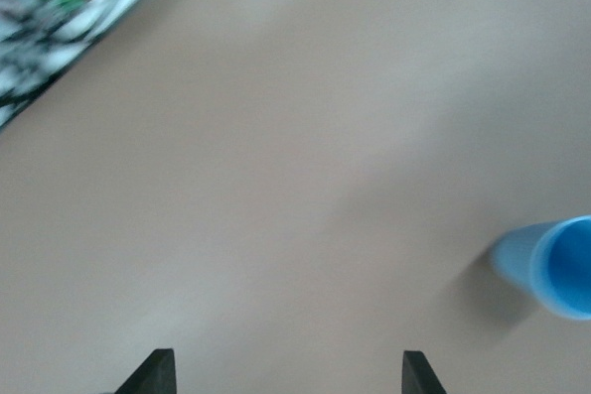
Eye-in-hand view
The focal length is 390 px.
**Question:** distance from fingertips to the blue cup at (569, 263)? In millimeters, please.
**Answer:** about 327 millimeters

